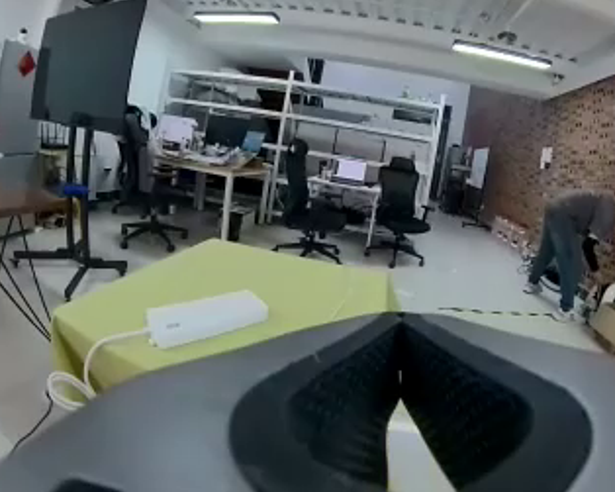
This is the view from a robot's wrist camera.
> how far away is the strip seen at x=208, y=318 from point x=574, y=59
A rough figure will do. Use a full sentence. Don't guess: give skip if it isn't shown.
The estimated distance from the strip seen at x=208, y=318 to point x=574, y=59 is 4.6 meters.
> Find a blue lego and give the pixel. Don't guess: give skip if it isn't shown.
skip
